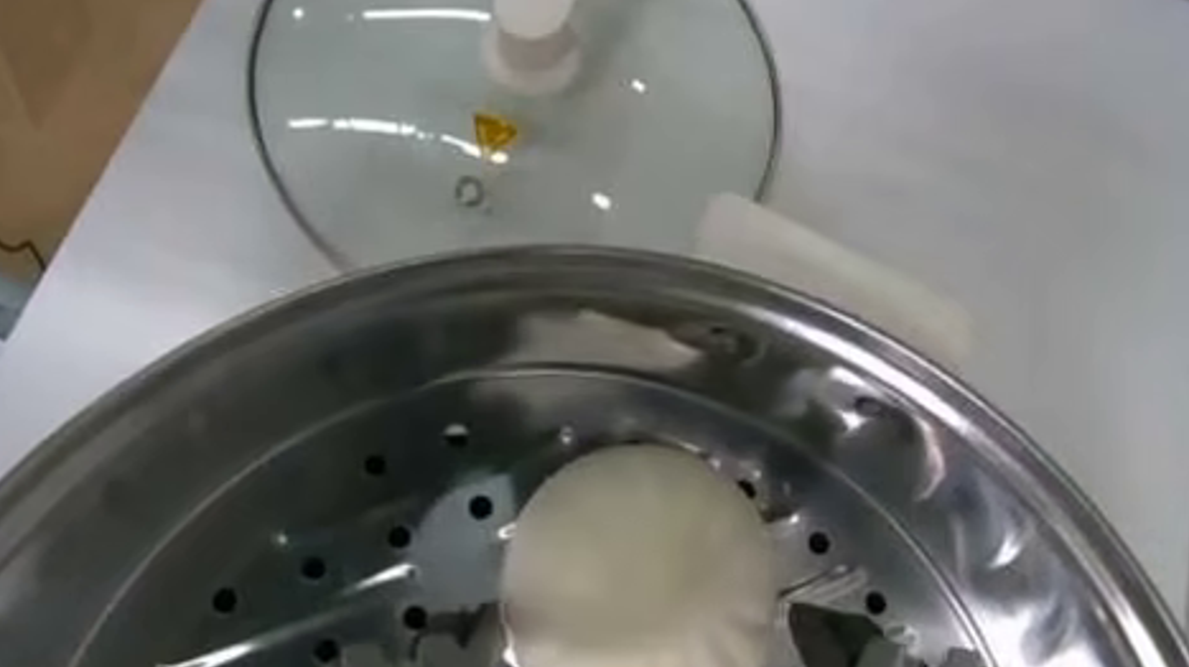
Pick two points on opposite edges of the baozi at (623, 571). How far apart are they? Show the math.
Real span ≈ 7.3 cm
Edges: (502, 571), (782, 571)
Span in pixels = 782 - 502 = 280 px
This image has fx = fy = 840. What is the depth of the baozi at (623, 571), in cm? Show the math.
Distance from the camera = focal length * real span / span in pixels = 840 * 7.3 / 280 = 21.9 cm
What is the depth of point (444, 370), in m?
0.24
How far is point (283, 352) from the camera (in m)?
0.18
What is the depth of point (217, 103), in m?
0.43
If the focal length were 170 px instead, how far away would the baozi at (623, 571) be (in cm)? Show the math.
Distance from the camera = focal length * real span / span in pixels = 170 * 7.3 / 280 = 4.4 cm
